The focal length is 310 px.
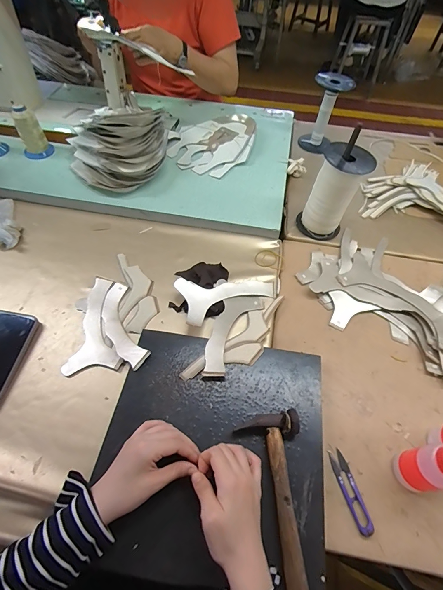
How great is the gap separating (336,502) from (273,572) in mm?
117

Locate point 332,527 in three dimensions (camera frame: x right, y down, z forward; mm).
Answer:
(142, 299, 402)

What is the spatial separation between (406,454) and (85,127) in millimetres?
858

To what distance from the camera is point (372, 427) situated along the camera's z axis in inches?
18.69

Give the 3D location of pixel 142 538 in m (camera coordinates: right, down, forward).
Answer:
(-0.094, 0.288, 0.372)

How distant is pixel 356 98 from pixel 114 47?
6.996ft

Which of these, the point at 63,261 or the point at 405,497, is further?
the point at 63,261

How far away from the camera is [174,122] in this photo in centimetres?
84.3

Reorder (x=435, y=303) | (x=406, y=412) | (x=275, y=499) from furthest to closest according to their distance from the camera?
(x=435, y=303)
(x=406, y=412)
(x=275, y=499)

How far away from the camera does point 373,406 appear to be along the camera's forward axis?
49.1 centimetres

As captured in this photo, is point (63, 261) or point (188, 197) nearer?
point (63, 261)

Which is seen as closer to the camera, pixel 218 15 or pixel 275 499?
pixel 275 499

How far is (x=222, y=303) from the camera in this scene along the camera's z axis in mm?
562

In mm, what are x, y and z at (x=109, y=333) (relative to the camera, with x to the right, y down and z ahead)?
(-191, 65, 538)

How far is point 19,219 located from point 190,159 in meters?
0.41

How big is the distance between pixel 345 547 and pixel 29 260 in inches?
27.44

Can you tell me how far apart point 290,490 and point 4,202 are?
30.10 inches

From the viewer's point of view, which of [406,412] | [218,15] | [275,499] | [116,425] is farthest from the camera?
[218,15]

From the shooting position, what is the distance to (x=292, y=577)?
34.8 cm

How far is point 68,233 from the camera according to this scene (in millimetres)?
652

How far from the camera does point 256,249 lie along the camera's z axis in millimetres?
655

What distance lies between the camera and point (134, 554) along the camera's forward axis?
366 millimetres

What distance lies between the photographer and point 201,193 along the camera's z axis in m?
0.71
